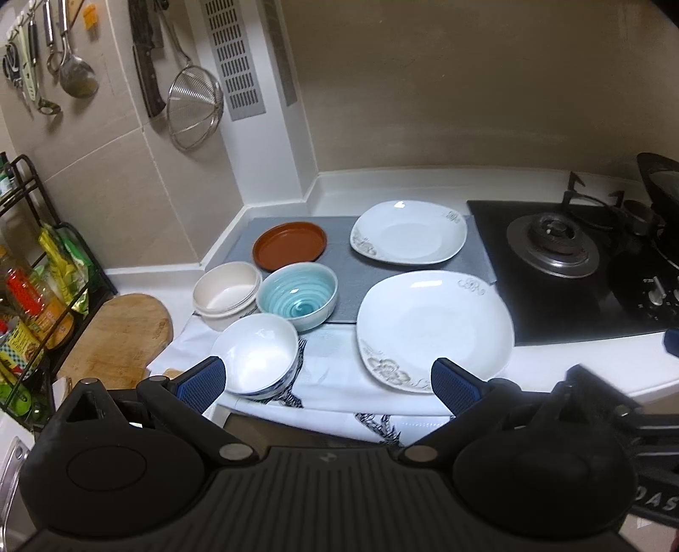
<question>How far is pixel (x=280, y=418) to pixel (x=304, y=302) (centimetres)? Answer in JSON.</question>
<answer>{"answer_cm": 20}</answer>
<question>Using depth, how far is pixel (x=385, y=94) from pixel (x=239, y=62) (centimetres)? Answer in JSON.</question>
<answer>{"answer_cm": 33}</answer>
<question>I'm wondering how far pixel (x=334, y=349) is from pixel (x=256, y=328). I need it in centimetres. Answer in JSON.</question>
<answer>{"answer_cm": 11}</answer>
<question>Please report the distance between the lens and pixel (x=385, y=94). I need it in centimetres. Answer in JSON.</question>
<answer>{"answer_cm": 62}</answer>
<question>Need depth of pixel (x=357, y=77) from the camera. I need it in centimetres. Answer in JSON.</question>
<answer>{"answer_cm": 60}</answer>
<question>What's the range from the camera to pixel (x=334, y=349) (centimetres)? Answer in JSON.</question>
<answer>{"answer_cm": 42}</answer>
